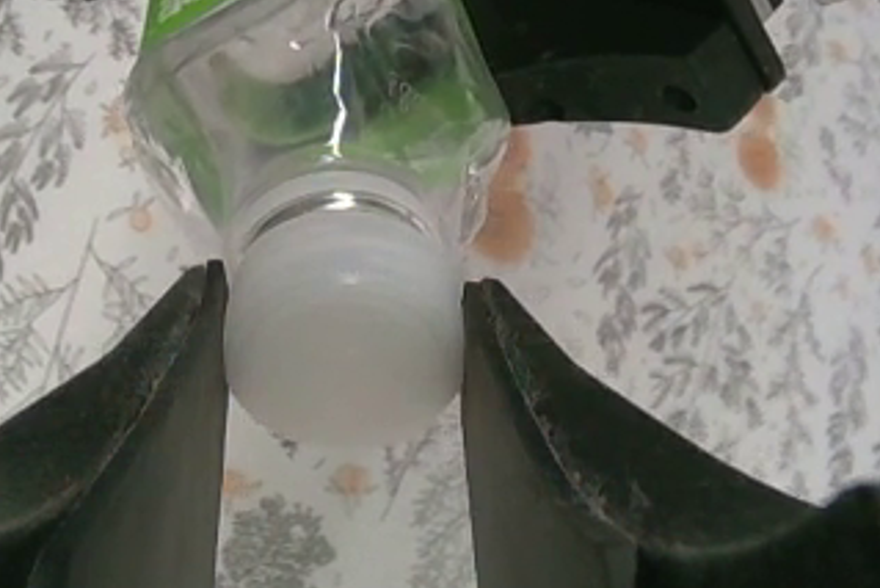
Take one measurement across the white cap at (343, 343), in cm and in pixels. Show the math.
True span ≈ 3.1 cm
Opposite edges: (343, 211), (343, 445)
Span in the image = 445 - 211 = 234 px
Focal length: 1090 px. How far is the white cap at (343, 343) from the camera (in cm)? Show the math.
Depth = focal length · true span / span in the image = 1090 · 3.1 / 234 = 14.4 cm
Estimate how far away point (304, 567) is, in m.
0.443
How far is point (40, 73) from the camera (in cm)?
43.7
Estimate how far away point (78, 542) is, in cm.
6.6
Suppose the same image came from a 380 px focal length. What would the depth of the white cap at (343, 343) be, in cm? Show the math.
Depth = focal length · true span / span in the image = 380 · 3.1 / 234 = 5.0 cm
